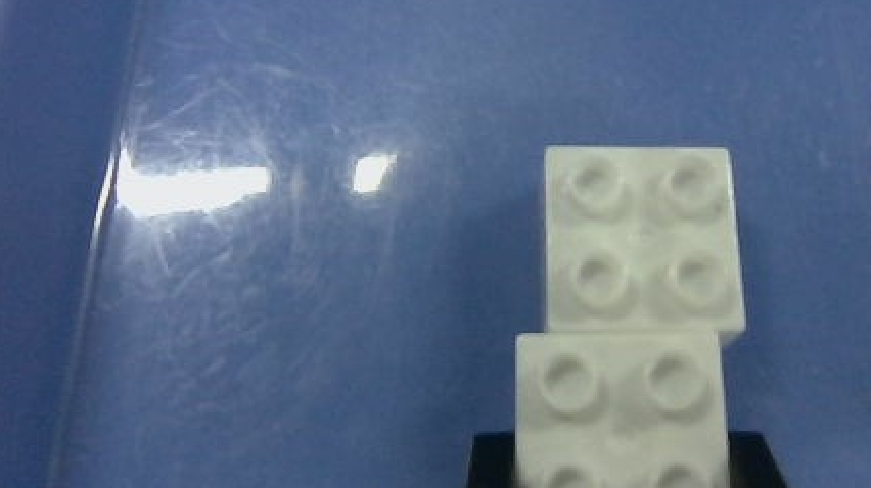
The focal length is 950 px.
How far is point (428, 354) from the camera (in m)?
0.166
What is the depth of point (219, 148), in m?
0.179
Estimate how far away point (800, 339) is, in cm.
17.2
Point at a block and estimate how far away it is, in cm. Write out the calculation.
Location: (622, 458)
Edge pixels: (515, 444), (726, 440)
Span in pixels = sqrt((726 - 515)^2 + (444 - 440)^2) = 211 px
Physical span: about 3.2 cm
Distance from the camera = focal length * physical span / span in pixels = 950 * 3.2 / 211 = 14.4 cm
